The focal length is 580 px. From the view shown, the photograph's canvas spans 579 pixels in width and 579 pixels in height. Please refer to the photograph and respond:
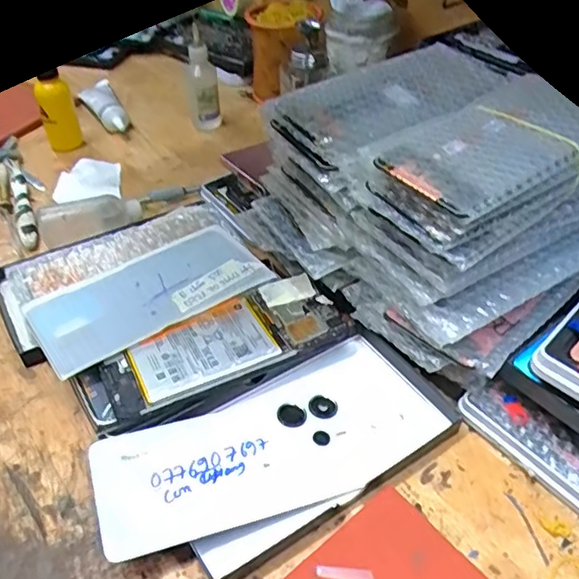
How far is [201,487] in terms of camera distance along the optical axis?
1.073 feet

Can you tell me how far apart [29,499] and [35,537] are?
24 millimetres

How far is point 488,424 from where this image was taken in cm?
36.4

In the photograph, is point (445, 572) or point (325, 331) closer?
point (445, 572)

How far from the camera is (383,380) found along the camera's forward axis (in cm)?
39.7

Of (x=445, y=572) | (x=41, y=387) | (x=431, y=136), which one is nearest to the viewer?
(x=445, y=572)

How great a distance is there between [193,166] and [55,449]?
0.30 metres

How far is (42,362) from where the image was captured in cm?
40.3

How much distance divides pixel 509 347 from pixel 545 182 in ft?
0.33

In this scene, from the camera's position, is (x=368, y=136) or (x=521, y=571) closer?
(x=521, y=571)

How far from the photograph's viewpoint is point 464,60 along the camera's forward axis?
0.43 meters

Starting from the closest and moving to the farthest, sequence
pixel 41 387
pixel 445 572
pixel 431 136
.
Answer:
1. pixel 445 572
2. pixel 431 136
3. pixel 41 387

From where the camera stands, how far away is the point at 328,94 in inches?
15.46

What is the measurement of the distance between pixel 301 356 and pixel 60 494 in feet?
0.55

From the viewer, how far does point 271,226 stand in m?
0.43

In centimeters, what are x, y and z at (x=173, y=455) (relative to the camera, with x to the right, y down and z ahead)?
(-6.8, 9.7, 33.6)

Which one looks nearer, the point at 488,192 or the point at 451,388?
the point at 488,192

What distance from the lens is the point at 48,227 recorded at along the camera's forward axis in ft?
1.54

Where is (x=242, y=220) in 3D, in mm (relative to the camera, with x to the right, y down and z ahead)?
(-38, -57, 476)

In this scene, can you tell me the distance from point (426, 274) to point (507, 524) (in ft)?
0.49

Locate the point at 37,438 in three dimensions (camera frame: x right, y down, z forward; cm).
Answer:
(-16.0, 9.5, 36.9)

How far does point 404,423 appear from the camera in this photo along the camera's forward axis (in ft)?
1.22

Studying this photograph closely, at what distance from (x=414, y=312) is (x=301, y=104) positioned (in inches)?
6.21
